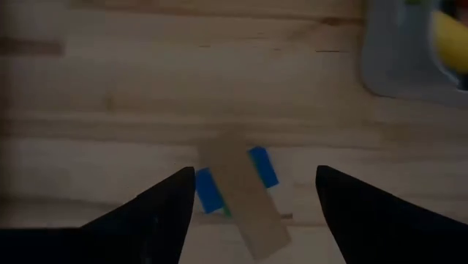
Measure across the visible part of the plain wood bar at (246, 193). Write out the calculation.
Actual size ≈ 2.4 cm
Endpoints: (227, 204), (262, 185)
Apparent size = √((262 - 227)² + (204 - 185)²) = 40 px
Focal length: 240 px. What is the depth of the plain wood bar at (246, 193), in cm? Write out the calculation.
Depth = focal length · actual size / apparent size = 240 · 2.4 / 40 = 14.4 cm
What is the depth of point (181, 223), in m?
0.085
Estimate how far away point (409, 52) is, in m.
0.151
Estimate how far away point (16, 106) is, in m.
0.198
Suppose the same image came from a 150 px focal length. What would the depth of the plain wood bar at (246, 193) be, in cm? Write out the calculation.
Depth = focal length · actual size / apparent size = 150 · 2.4 / 40 = 9.0 cm
